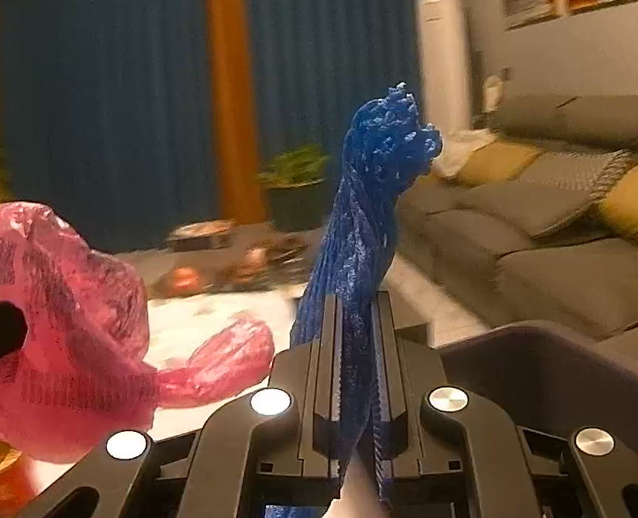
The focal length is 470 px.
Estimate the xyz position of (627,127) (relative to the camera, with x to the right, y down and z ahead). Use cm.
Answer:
(129.0, -51.7, 161.2)

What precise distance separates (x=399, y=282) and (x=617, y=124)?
1.28m

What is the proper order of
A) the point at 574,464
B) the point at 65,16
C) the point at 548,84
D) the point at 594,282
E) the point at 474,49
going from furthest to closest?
the point at 474,49, the point at 65,16, the point at 548,84, the point at 594,282, the point at 574,464

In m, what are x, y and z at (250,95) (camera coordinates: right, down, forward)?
(-0.487, -1.117, 3.104)

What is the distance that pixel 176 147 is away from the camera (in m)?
3.11

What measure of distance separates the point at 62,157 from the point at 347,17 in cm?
229.4

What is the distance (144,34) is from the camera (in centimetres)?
284.5

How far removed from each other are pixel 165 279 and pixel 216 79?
2.15 m

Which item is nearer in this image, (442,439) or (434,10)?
(442,439)

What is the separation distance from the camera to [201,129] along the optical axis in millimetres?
3107

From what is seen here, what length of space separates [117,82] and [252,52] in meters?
0.99

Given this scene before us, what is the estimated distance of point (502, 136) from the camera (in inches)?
105.00

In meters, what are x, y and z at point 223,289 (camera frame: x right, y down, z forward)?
(-0.273, 0.089, 1.338)

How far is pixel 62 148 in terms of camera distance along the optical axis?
295.0 centimetres

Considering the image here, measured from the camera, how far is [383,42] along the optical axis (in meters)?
3.15

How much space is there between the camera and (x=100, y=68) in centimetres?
285.1

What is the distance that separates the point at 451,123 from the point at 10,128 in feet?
10.54

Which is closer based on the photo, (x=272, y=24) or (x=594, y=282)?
(x=594, y=282)

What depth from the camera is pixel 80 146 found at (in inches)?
117.05

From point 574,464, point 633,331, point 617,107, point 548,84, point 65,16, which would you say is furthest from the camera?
point 65,16

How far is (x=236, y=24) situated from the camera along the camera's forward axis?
2946 millimetres

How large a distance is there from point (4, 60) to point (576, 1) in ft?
12.43

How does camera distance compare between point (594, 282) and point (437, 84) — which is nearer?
point (594, 282)
